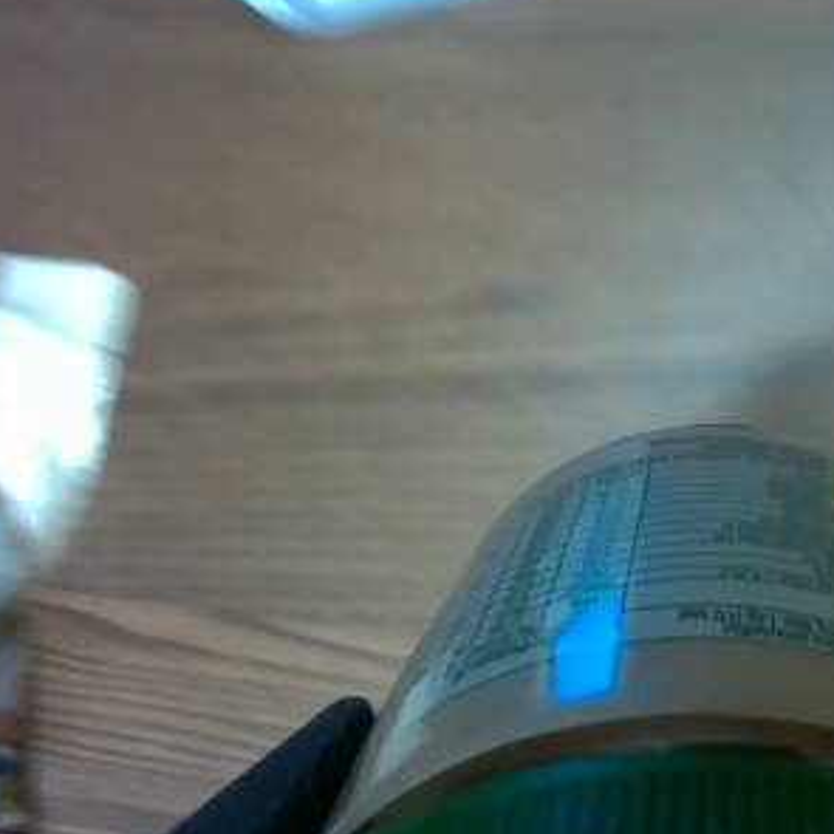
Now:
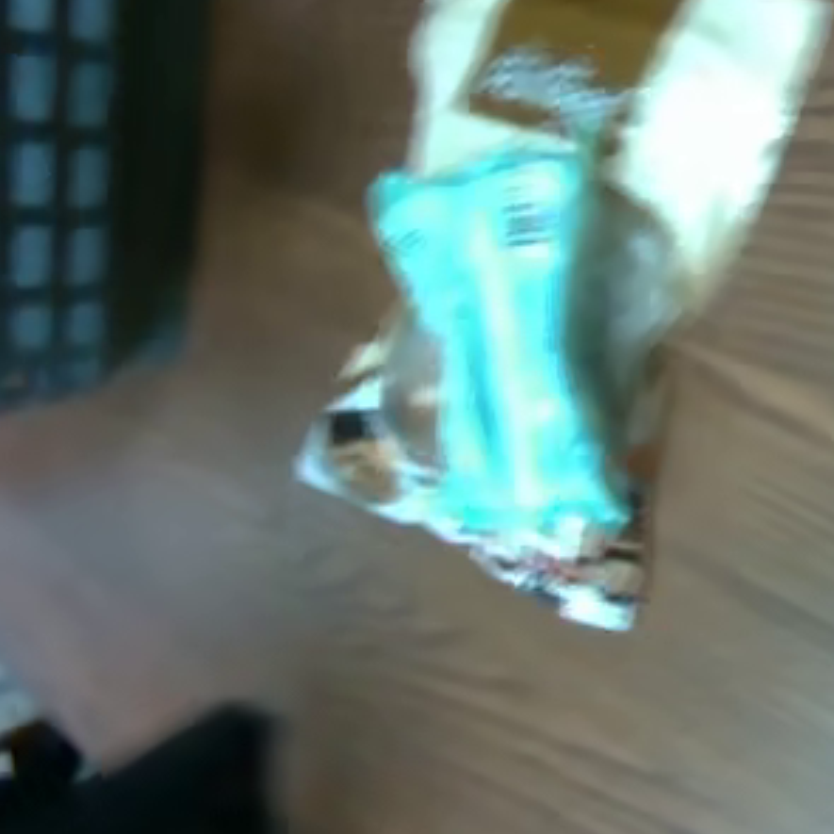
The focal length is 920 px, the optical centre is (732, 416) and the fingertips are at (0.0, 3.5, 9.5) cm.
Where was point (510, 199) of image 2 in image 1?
out of view
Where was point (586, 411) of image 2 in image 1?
out of view
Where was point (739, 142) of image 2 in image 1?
[63, 404]
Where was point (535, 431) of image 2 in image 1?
out of view
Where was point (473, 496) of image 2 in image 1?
out of view
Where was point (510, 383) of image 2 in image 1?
out of view
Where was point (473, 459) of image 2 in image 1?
out of view
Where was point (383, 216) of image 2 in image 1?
out of view
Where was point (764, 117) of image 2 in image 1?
[86, 380]
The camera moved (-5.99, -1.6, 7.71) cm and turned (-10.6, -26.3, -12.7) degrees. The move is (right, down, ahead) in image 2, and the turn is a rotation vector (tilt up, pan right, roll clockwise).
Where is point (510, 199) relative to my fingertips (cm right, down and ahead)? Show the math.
Match in image 1: out of view, so can't triangulate
Estimated depth ≈ 28.6 cm
Right of the camera = (x − centre x) × depth / focal length = (510 − 732) × 28.6 / 920 = -6.9 cm
Down from the camera = (y − centre y) × depth / focal length = (199 − 416) × 28.6 / 920 = -6.7 cm
Offset = (right, down, depth) − fingertips = (-6.9, -6.7, 28.6) − (0.0, 3.5, 9.5) = (-6.9, -10.2, 19.1) cm
Between the fingers? no
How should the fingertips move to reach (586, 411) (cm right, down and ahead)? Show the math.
Match in image 1: out of view, so can't triangulate
Estimated depth ≈ 28.6 cm
Right of the camera = (x − centre x) × depth / focal length = (586 − 732) × 28.6 / 920 = -4.5 cm
Down from the camera = (y − centre y) × depth / focal length = (411 − 416) × 28.6 / 920 = -0.2 cm
Offset = (right, down, depth) − fingertips = (-4.5, -0.2, 28.6) − (0.0, 3.5, 9.5) = (-4.5, -3.7, 19.1) cm
Between the fingers? no
